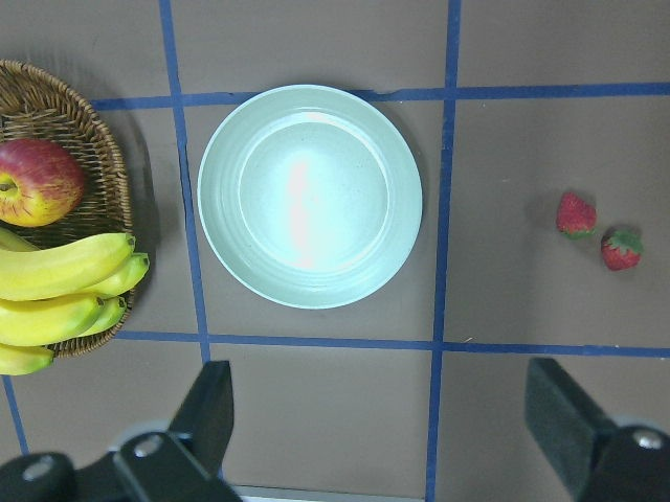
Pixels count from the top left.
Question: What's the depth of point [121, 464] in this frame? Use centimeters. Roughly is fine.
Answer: 9 centimeters

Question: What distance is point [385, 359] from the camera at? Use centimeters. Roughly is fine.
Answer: 49 centimeters

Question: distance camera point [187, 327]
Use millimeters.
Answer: 505 millimeters

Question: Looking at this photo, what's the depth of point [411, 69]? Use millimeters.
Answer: 406 millimeters

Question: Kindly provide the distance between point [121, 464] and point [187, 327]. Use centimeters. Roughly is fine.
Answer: 43 centimeters

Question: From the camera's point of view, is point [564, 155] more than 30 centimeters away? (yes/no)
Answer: Yes

